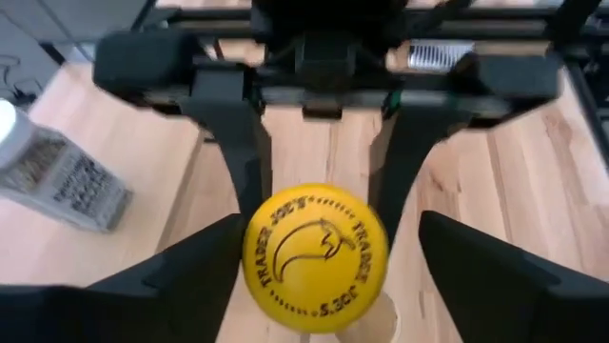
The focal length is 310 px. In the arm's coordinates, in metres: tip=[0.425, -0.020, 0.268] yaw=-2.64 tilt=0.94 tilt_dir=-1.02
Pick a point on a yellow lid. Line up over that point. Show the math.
Yellow lid: pixel (314, 257)
Spot straight below the gripper: (335, 228)
Gap right in the image ≈ -0.008 m
Gap up in the image ≈ -0.012 m
Image right, in the arm's axes = (cos(yaw), sin(yaw)) = (cos(-2.64), sin(-2.64)) = (-0.877, -0.481)
Image up, in the arm's axes = (-sin(yaw), cos(yaw)) = (0.481, -0.877)
Move = gap right * image right + gap up * image up = -0.008 * (-0.877, -0.481) + (-0.012) * (0.481, -0.877) = (0.001, 0.014) m
Target = tip + move = (0.425, -0.020) + (0.001, 0.014) = (0.426, -0.006) m
Length of the move = sqrt(0.001^2 + 0.014^2) = 0.014 m
Already lined up (within 0.02 m)? 0.014 < 0.02, so yes
